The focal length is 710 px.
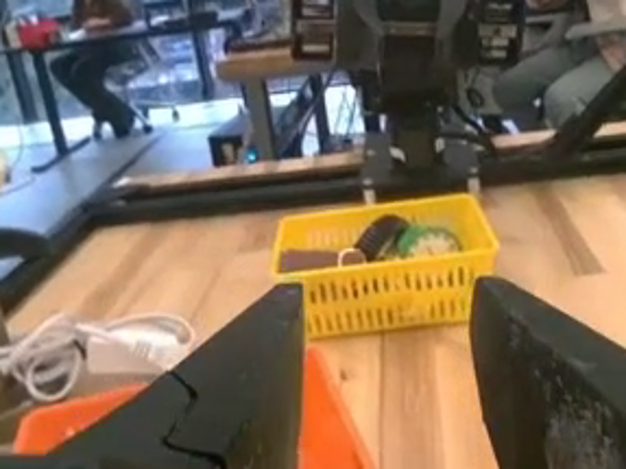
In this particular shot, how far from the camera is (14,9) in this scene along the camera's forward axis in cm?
441.9

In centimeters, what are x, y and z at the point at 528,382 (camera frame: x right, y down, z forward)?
(2.5, 1.7, 8.4)

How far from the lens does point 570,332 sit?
0.279 ft

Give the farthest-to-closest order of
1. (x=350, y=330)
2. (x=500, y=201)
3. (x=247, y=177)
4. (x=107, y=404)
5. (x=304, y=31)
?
(x=247, y=177) > (x=500, y=201) > (x=304, y=31) > (x=350, y=330) > (x=107, y=404)

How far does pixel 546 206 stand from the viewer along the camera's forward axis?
65.9cm

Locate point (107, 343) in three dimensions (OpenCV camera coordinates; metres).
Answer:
(-0.134, 0.071, 0.470)

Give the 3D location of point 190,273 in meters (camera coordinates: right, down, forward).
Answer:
(-0.110, 0.035, 0.646)

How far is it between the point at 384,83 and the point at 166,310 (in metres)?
0.304

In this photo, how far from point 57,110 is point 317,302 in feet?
14.262

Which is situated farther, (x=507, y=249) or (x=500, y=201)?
(x=500, y=201)

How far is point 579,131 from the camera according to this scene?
710 mm

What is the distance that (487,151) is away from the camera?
75.1 centimetres

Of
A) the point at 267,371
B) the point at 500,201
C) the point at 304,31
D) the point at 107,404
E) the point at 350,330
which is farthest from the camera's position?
the point at 500,201

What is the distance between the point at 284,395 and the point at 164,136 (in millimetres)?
4244

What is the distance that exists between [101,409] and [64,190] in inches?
136.41

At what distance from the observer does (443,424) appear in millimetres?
396

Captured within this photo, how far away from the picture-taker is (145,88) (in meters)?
4.398

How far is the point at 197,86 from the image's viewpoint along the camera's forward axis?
436.7 cm

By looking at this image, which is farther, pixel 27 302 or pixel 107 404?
pixel 27 302

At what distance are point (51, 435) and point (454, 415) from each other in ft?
0.704

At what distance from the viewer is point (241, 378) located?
0.073 metres

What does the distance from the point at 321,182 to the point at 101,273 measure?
259mm

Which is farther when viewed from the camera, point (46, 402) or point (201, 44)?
point (201, 44)
